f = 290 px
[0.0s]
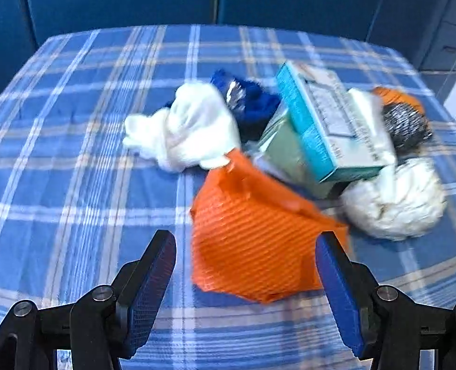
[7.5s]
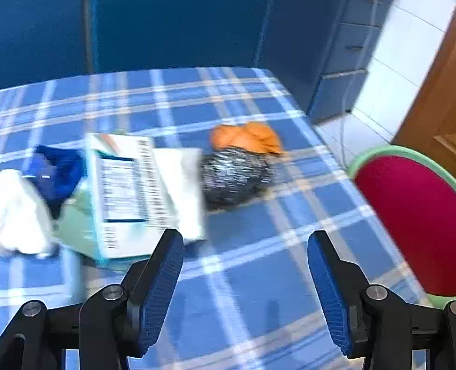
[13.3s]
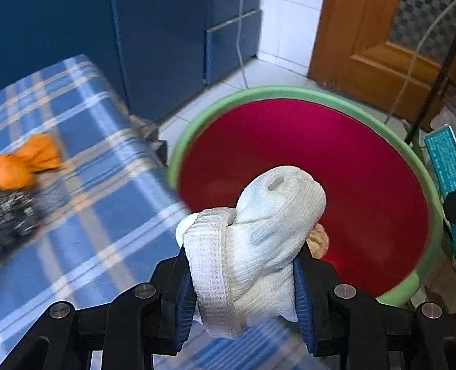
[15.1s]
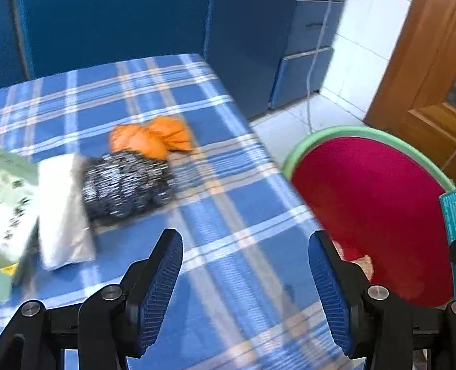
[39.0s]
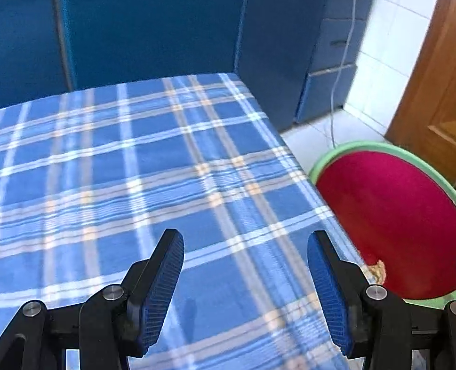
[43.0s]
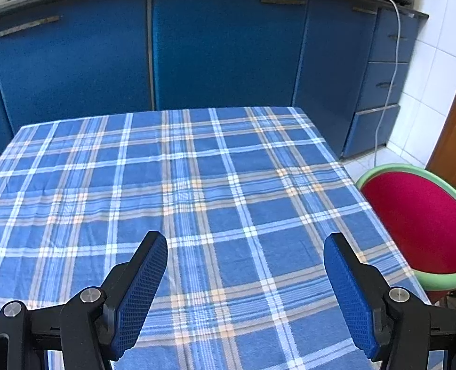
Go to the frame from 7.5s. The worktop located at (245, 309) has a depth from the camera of 0.185 m.
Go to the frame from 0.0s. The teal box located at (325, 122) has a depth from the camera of 0.170 m.
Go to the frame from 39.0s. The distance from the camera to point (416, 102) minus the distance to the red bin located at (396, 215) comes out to 0.620 m.
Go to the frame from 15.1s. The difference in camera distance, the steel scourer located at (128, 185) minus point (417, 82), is -0.771 m.
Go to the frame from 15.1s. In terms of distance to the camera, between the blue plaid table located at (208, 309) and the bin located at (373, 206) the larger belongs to the bin.
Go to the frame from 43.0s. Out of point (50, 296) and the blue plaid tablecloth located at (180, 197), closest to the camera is point (50, 296).
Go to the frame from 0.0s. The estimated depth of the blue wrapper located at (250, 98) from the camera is 0.219 m.
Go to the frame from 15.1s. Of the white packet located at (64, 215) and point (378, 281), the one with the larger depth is point (378, 281).
